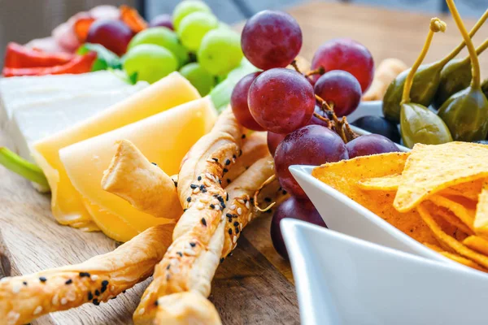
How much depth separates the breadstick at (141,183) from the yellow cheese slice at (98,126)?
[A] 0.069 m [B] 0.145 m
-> [A] 0.069 m
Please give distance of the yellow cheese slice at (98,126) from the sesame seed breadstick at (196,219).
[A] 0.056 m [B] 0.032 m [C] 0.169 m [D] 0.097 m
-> [D] 0.097 m
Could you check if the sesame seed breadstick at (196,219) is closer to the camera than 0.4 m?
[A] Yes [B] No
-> [A] Yes
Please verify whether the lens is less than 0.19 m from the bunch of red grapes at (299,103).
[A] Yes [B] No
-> [B] No
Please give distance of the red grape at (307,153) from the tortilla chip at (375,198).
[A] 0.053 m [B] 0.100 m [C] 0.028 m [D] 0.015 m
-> [C] 0.028 m
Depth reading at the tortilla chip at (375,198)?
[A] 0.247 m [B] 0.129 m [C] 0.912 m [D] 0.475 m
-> [A] 0.247 m
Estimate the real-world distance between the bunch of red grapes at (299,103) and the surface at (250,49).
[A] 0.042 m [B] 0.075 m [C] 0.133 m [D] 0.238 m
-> [A] 0.042 m
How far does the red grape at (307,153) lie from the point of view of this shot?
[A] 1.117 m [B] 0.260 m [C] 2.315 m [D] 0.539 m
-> [B] 0.260 m
